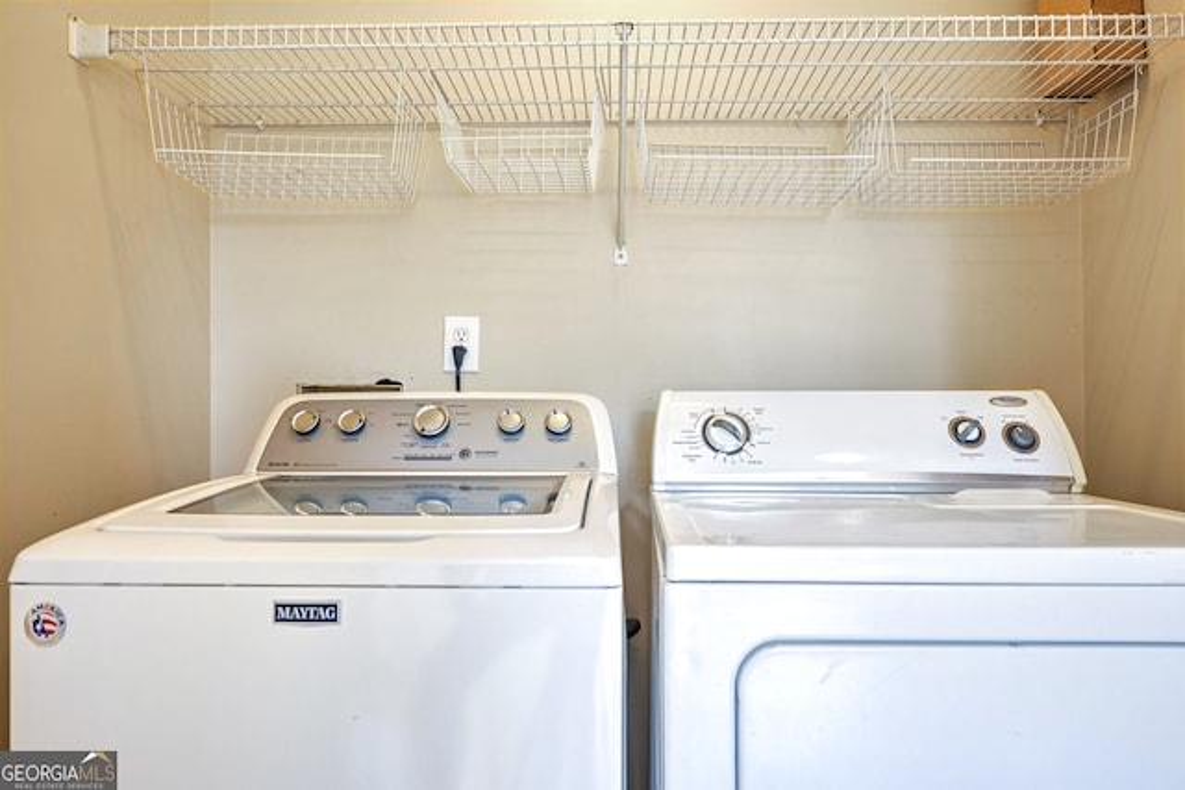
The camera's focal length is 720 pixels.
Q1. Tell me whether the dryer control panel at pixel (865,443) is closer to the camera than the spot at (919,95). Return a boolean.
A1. True

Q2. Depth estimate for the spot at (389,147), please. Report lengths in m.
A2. 1.522 m

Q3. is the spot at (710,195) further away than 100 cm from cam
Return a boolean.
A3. True

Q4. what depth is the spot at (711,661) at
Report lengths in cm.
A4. 75.8 cm

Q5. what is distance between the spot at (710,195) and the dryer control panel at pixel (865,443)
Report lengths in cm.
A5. 61.0 cm

